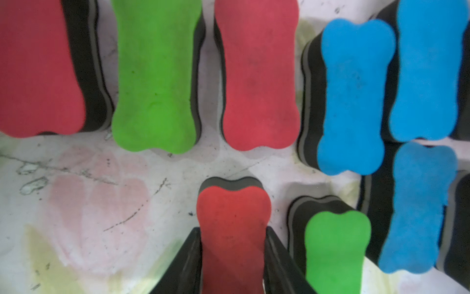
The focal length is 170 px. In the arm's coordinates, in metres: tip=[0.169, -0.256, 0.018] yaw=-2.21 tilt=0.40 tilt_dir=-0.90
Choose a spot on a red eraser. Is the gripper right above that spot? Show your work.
Red eraser: at (232, 216)
Where the gripper would land: (232, 236)
Error right in the image ≈ -0.001 m
Error up in the image ≈ 0.018 m
Image right, in the arm's axes = (cos(yaw), sin(yaw)) = (cos(-2.21), sin(-2.21)) = (-0.597, -0.803)
Image up, in the arm's axes = (-sin(yaw), cos(yaw)) = (0.803, -0.597)
Move = error right × image right + error up × image up = -0.001 × (-0.597, -0.803) + 0.018 × (0.803, -0.597) = (0.015, -0.010) m
Goal = tip + move = (0.169, -0.256) + (0.015, -0.010) = (0.184, -0.266) m
Distance to move = √(0.015² + (-0.010)²) = 0.018 m
Lined up (within 0.02 m)? 0.018 < 0.02, so yes
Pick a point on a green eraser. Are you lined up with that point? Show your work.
Green eraser: at (336, 249)
Where the gripper would land: (232, 236)
Error right in the image ≈ 0.057 m
Error up in the image ≈ -0.005 m
Image right, in the arm's axes = (cos(yaw), sin(yaw)) = (cos(-2.21), sin(-2.21)) = (-0.597, -0.803)
Image up, in the arm's axes = (-sin(yaw), cos(yaw)) = (0.803, -0.597)
Move = error right × image right + error up × image up = 0.057 × (-0.597, -0.803) + (-0.005) × (0.803, -0.597) = (-0.038, -0.043) m
Goal = tip + move = (0.169, -0.256) + (-0.038, -0.043) = (0.131, -0.299) m
Distance to move = √((-0.038)² + (-0.043)²) = 0.057 m
Lined up (within 0.02 m)? 0.057 ≥ 0.02, so no
